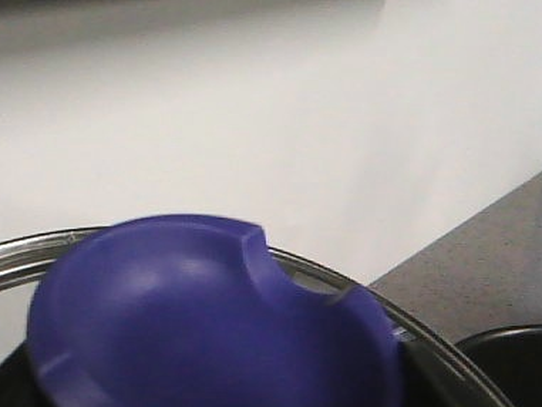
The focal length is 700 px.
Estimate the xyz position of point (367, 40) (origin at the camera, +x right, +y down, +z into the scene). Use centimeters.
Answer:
(6.7, -11.3, 49.1)

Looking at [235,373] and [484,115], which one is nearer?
[235,373]

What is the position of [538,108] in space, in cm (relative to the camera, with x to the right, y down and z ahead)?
(28.8, -10.3, 78.1)

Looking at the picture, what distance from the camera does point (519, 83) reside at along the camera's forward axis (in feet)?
2.35

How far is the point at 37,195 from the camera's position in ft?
1.06

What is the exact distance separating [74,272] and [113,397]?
0.02 metres

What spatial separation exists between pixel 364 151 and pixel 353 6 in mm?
117

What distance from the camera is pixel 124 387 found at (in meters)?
0.11

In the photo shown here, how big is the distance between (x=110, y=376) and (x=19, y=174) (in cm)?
22.8

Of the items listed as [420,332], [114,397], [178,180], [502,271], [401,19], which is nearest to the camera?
[114,397]

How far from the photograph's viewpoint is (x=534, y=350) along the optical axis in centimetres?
34.6

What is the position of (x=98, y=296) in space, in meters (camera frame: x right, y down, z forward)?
(-0.029, 0.016, 0.116)

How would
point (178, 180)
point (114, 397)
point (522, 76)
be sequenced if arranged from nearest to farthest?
point (114, 397), point (178, 180), point (522, 76)

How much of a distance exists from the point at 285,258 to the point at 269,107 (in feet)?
0.81

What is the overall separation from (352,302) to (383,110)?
43.1 cm

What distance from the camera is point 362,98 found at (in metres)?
0.51

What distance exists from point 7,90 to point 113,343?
21.5cm

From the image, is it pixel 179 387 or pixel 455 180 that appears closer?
pixel 179 387

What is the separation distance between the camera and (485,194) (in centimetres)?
75.2

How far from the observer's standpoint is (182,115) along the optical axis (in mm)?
380

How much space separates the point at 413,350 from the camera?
109mm

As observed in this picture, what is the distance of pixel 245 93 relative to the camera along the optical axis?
413 mm
